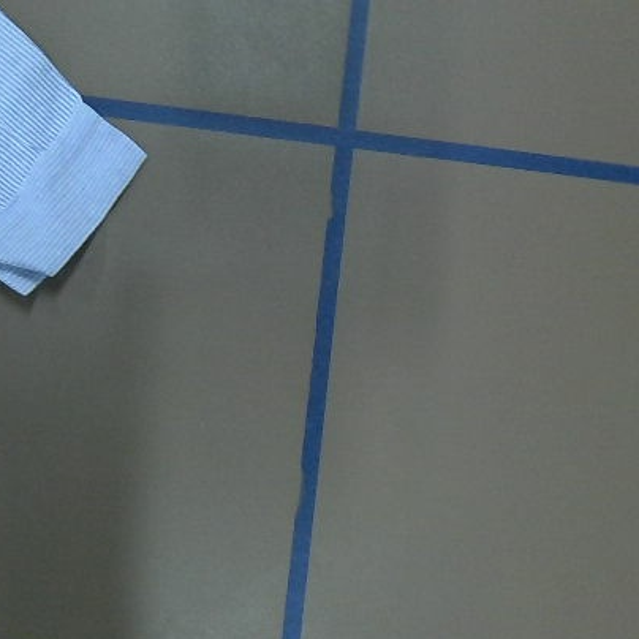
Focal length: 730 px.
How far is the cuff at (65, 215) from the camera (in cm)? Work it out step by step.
Real size ≈ 4.2 cm
Opposite edges: (26, 181), (88, 235)
Size in the image = √((88 - 26)² + (235 - 181)²) = 82 px
Depth = focal length × real size / size in the image = 730 × 4.2 / 82 = 37.4 cm
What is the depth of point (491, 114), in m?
0.40
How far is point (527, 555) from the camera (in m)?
0.40
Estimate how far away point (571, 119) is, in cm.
40.5
